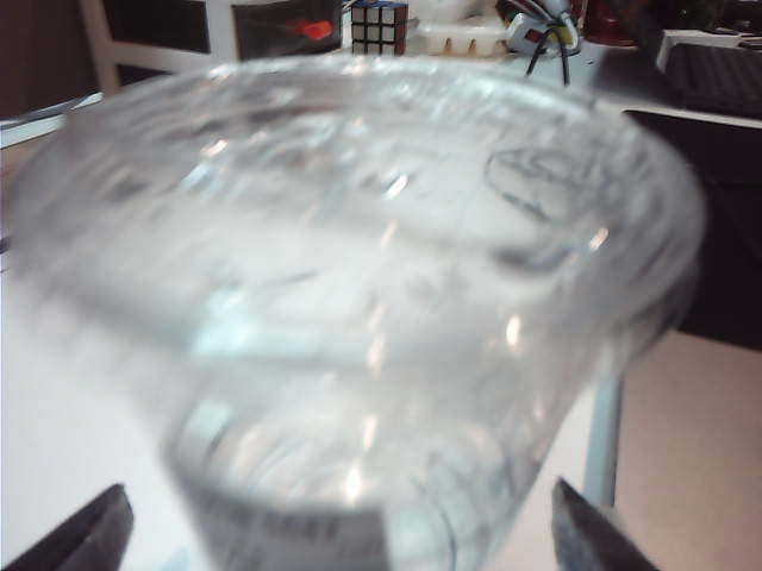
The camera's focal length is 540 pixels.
How far do the arm's fingertips sit from the cup in m?
Looks like 0.160m.
